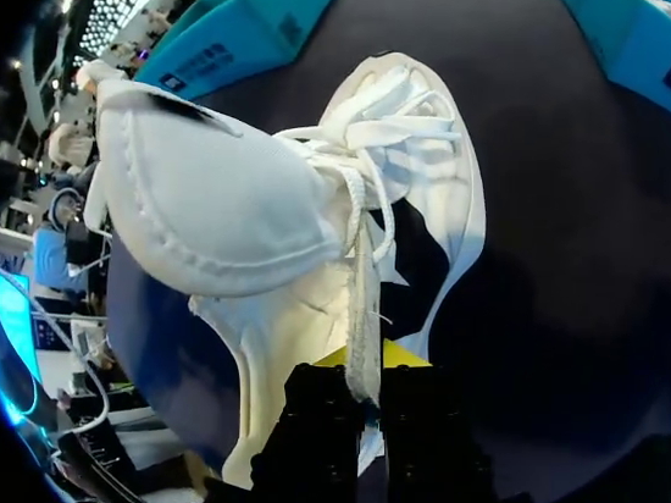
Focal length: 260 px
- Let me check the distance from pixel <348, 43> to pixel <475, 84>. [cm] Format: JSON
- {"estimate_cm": 17.9}
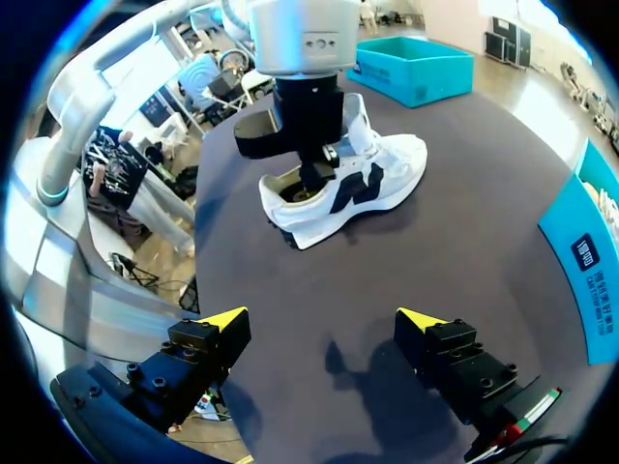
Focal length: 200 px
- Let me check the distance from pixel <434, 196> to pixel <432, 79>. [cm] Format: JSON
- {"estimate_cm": 36.0}
